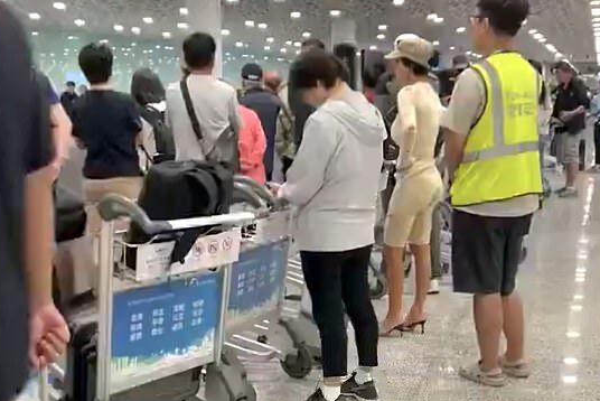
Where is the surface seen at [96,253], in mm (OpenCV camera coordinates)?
(-602, 158, 2598)

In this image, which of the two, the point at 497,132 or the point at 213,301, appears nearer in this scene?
the point at 213,301

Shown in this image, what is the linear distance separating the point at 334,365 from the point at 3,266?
2.24m

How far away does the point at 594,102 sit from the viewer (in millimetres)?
14569

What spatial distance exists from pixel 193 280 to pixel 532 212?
1.51 meters

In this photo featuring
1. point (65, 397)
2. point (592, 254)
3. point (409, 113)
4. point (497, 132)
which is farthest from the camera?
point (592, 254)

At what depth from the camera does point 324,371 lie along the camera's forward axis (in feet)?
10.8

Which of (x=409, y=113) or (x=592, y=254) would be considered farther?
(x=592, y=254)

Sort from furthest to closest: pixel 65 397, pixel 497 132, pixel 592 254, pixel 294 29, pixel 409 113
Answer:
pixel 294 29 → pixel 592 254 → pixel 409 113 → pixel 497 132 → pixel 65 397

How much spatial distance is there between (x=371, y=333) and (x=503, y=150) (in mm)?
890

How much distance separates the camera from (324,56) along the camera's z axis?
3.20 meters

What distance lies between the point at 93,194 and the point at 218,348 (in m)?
1.09

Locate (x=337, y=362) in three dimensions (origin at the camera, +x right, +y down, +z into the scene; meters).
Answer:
(0.14, 0.61, 3.27)

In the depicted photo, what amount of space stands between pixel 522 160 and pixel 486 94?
0.31 meters

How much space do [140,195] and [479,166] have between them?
1.42 meters

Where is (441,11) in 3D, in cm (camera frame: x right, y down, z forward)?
(299, -398, 1826)

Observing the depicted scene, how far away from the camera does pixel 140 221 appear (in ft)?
7.84

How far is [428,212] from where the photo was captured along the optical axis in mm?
4409

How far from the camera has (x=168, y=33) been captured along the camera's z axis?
75.3ft

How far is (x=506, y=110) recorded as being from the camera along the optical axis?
3414mm

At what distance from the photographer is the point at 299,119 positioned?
4.86 meters

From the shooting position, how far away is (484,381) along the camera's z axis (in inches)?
145

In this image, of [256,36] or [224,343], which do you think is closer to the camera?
[224,343]
